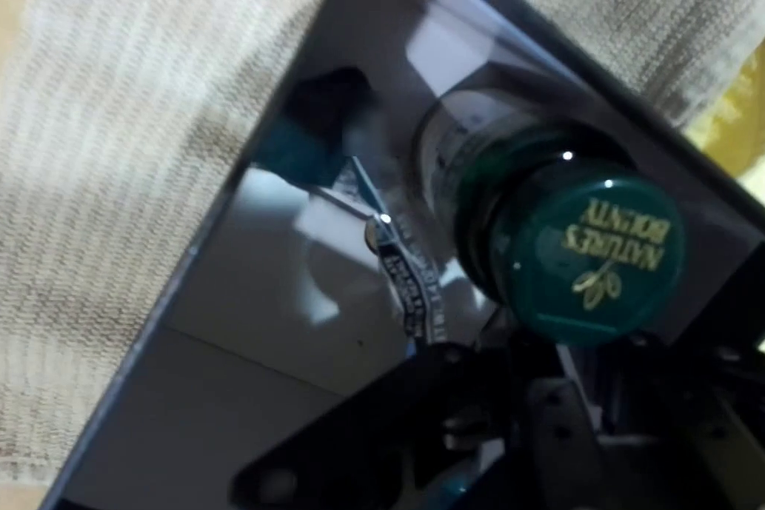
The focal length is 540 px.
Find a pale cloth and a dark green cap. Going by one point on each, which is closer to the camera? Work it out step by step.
Pale cloth: at (141, 78), depth ≈ 18.3 cm
Dark green cap: at (601, 297), depth ≈ 11.6 cm
Depths: 11.6 < 18.3
Closer to the camera: dark green cap
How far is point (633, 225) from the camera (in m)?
0.111
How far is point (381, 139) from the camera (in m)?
0.200
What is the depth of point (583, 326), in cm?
11.9
